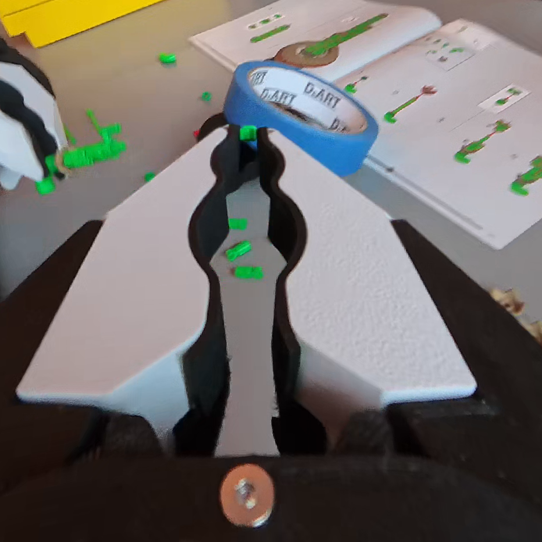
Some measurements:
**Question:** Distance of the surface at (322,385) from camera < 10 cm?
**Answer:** Yes

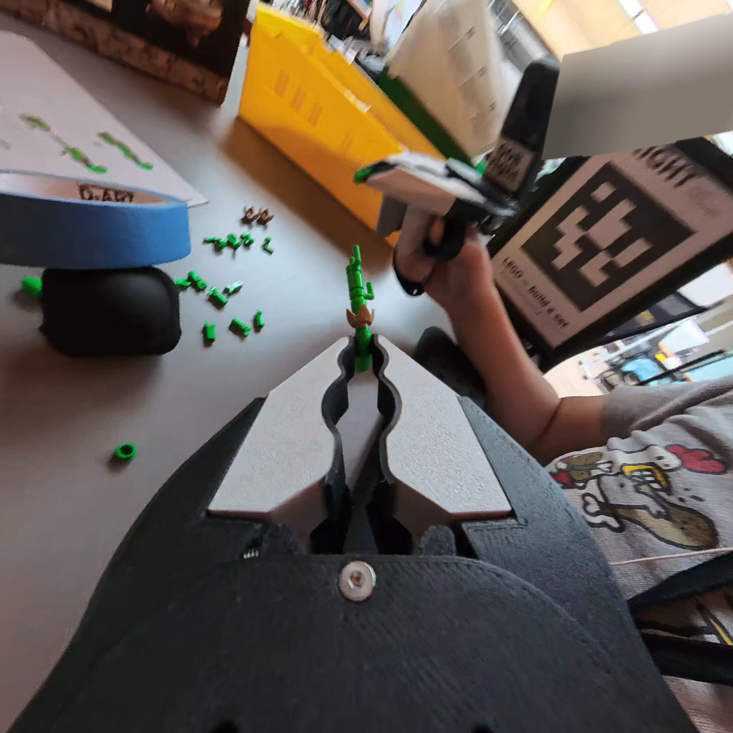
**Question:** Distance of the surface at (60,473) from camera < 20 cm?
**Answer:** Yes

